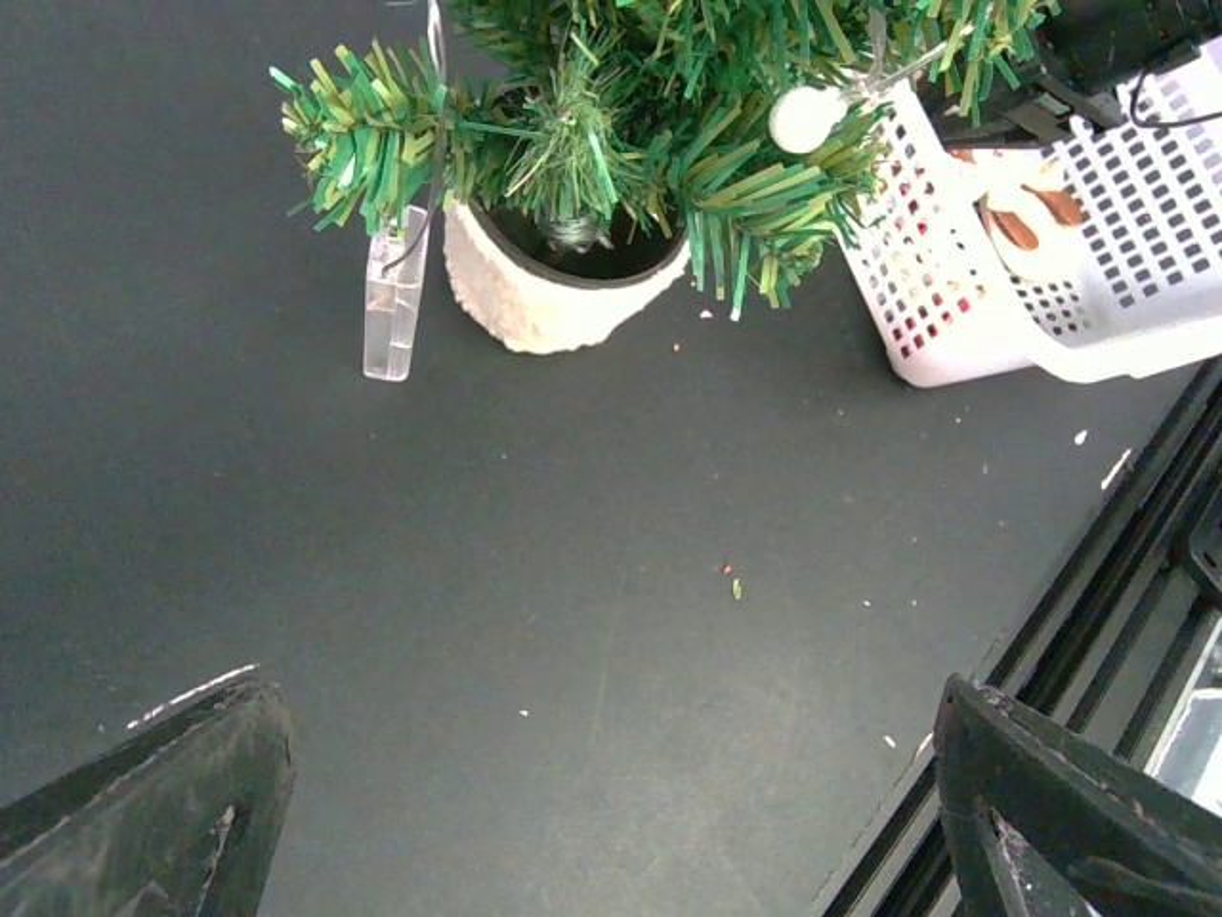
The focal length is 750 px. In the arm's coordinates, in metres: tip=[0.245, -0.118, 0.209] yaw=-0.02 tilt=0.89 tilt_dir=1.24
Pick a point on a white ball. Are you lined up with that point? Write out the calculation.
White ball: pixel (804, 115)
Spot straight below the gripper: (428, 749)
Gap right in the image ≈ 0.054 m
Gap up in the image ≈ 0.142 m
Image right, in the arm's axes = (cos(yaw), sin(yaw)) = (cos(-0.02), sin(-0.02)) = (1.000, -0.020)
Image up, in the arm's axes = (-sin(yaw), cos(yaw)) = (0.020, 1.000)
Move = gap right × image right + gap up × image up = 0.054 × (1.000, -0.020) + 0.142 × (0.020, 1.000) = (0.057, 0.141) m
Goal = tip + move = (0.245, -0.118) + (0.057, 0.141) = (0.302, 0.023) m
Length of the move = √(0.057² + 0.141²) = 0.152 m
Lined up (within 0.02 m)? 0.152 ≥ 0.02, so no
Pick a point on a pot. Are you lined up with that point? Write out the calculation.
Pot: pixel (541, 300)
Spot straight below the gripper: (428, 749)
Gap right in the image ≈ 0.021 m
Gap up in the image ≈ 0.160 m
Image right, in the arm's axes = (cos(yaw), sin(yaw)) = (cos(-0.02), sin(-0.02)) = (1.000, -0.020)
Image up, in the arm's axes = (-sin(yaw), cos(yaw)) = (0.020, 1.000)
Move = gap right × image right + gap up × image up = 0.021 × (1.000, -0.020) + 0.160 × (0.020, 1.000) = (0.024, 0.160) m
Goal = tip + move = (0.245, -0.118) + (0.024, 0.160) = (0.269, 0.042) m
Length of the move = √(0.024² + 0.160²) = 0.162 m
Lined up (within 0.02 m)? 0.162 ≥ 0.02, so no
